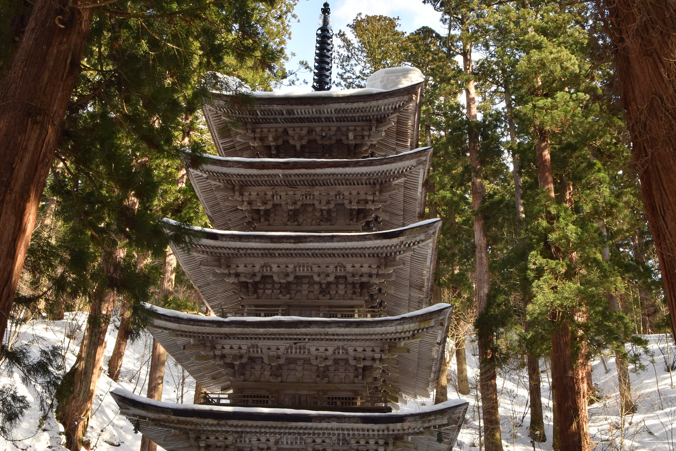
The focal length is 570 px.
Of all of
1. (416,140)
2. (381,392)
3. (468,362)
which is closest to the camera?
(381,392)

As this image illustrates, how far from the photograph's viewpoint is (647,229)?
13407 mm

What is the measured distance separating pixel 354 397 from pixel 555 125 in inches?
385

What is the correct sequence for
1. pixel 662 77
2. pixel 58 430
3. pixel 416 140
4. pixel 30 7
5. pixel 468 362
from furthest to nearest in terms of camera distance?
pixel 468 362 → pixel 58 430 → pixel 416 140 → pixel 30 7 → pixel 662 77

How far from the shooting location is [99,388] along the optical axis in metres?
20.7

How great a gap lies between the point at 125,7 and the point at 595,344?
12.4 metres

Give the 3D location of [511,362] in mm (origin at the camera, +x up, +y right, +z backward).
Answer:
(-6379, 8116, -26788)

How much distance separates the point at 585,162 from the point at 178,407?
40.3 ft

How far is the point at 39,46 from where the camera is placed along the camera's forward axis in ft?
15.7

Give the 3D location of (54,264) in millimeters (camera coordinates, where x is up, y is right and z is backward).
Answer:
(-438, -3147, -6315)

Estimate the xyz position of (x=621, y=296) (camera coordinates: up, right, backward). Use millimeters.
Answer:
(-3478, 13843, -28060)

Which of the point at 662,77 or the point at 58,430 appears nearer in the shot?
the point at 662,77

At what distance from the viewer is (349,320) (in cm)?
861

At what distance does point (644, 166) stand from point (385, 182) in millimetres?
6797

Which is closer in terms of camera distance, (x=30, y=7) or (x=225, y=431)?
(x=30, y=7)

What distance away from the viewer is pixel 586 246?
1402 cm

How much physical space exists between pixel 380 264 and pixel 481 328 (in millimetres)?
6577

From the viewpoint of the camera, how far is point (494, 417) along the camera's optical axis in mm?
16959

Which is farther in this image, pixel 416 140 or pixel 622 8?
pixel 416 140

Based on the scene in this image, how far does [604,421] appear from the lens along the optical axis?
74.4 feet

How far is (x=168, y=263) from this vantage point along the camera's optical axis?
1692 centimetres

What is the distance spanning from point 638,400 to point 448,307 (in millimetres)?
16944

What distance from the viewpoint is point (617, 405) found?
2154 cm
